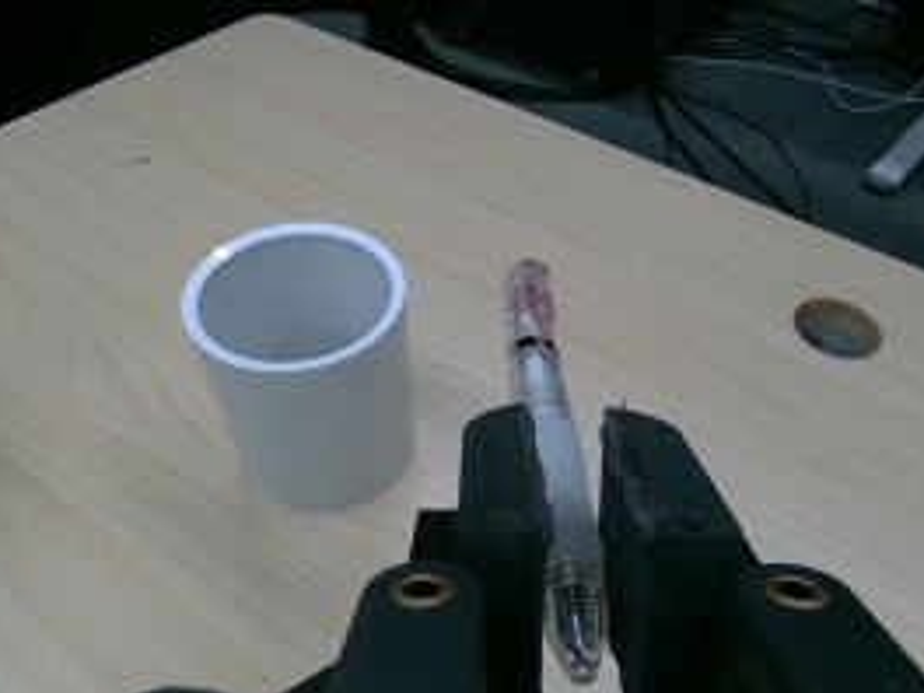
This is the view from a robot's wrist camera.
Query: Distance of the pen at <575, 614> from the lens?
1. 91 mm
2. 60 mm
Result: 1
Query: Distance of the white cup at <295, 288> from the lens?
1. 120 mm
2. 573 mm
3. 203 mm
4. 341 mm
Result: 4
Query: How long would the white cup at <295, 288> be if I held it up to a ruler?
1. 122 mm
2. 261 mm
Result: 1
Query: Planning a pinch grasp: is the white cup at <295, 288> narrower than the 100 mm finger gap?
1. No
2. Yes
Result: 2
